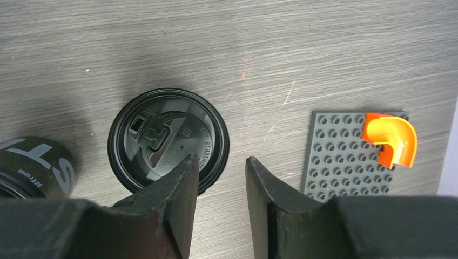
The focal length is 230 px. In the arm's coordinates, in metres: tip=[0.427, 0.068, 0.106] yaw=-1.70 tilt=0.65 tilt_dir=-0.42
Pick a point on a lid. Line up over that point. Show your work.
Lid: pixel (169, 126)
Spot straight below the gripper: (213, 145)
Offset right in the picture ≈ -0.031 m
Offset up in the picture ≈ 0.015 m
Picture right, in the arm's axes = (cos(yaw), sin(yaw)) = (cos(-1.70), sin(-1.70)) = (-0.129, -0.992)
Picture up, in the arm's axes = (-sin(yaw), cos(yaw)) = (0.992, -0.129)
Move = offset right × picture right + offset up × picture up = -0.031 × (-0.129, -0.992) + 0.015 × (0.992, -0.129) = (0.019, 0.029) m
Goal = tip + move = (0.427, 0.068) + (0.019, 0.029) = (0.446, 0.097) m
Length of the move = √(0.019² + 0.029²) = 0.035 m
Lined up to begin with (within 0.02 m)? 0.035 ≥ 0.02, so no
